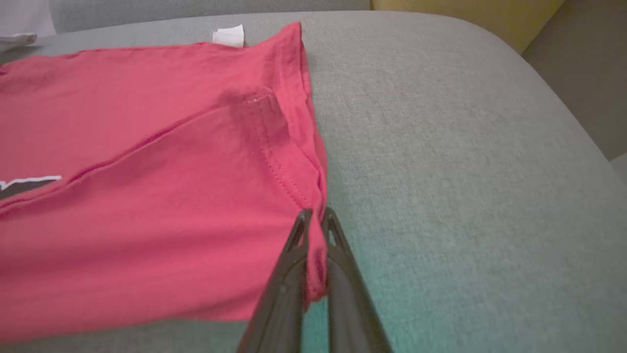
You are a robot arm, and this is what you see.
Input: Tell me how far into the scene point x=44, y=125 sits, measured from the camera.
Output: About 6.0 in from the camera.
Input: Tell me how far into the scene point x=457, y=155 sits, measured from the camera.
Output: About 6.8 in from the camera.
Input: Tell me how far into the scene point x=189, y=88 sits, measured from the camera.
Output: About 6.9 in from the camera.
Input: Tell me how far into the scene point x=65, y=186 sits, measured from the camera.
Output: About 4.6 in from the camera.
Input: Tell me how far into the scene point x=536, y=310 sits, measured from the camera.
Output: About 5.2 in from the camera.
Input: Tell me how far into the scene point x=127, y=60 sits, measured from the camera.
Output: About 7.6 in from the camera.
